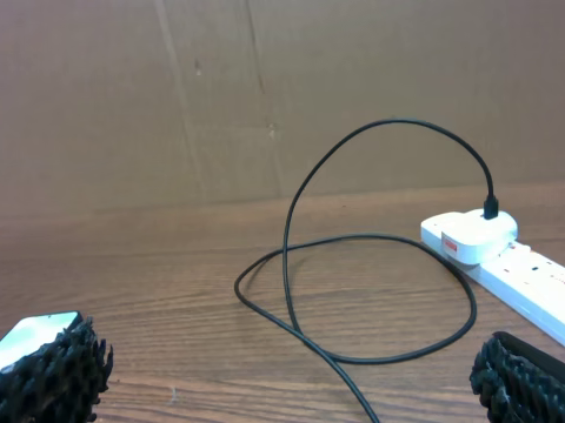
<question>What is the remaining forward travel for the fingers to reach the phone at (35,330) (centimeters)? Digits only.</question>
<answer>24.6</answer>
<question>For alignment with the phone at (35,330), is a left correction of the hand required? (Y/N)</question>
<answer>Y</answer>
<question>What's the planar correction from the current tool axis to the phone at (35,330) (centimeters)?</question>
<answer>left by 29.0, down by 22.0</answer>
